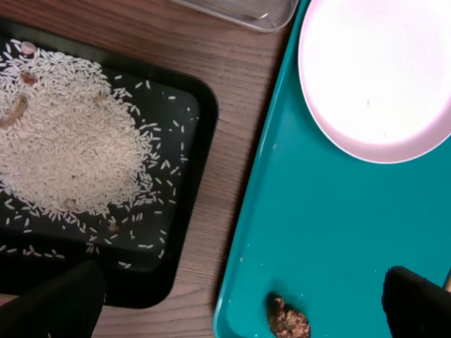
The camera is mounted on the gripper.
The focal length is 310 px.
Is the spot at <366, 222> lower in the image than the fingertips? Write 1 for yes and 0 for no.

0

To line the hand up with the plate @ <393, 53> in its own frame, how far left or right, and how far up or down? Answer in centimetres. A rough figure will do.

14 centimetres to the right; 5 centimetres up

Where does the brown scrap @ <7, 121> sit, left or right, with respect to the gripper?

left

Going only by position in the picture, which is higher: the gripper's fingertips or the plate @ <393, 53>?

the plate @ <393, 53>

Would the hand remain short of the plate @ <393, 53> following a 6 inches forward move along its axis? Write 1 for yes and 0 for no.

1

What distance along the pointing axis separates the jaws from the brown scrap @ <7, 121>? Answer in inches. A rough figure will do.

roughly 6 inches

